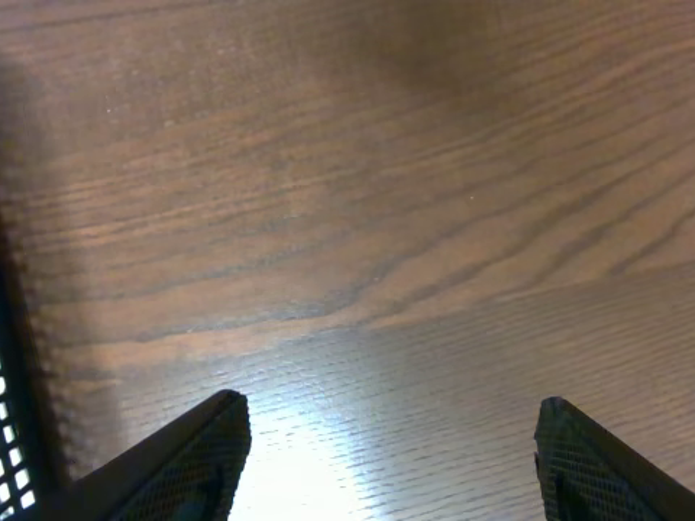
### Say the depth of the spot at (274, 491). Use a full sentence.
The depth of the spot at (274, 491) is 27 centimeters.

### distance from camera to the spot at (532, 491)? Use a full sentence.
The spot at (532, 491) appears at a camera distance of 27 centimeters.

### How far away does the spot at (81, 355) sit from the point where this was shot? Use a full sentence.
In camera coordinates, the spot at (81, 355) has a depth of 28 centimeters.

